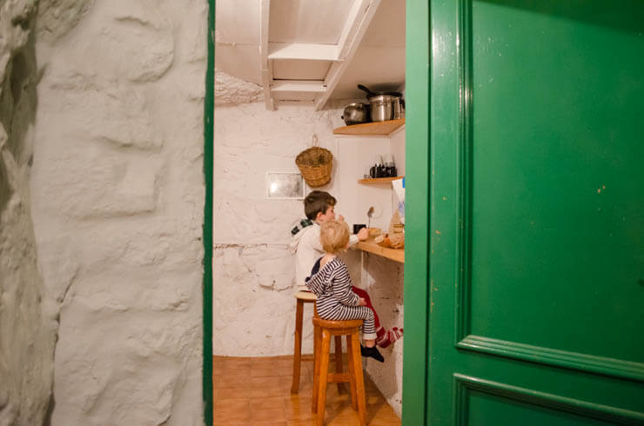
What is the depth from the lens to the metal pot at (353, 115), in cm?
289.3
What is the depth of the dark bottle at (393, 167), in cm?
297.1
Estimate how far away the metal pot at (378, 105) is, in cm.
276.6
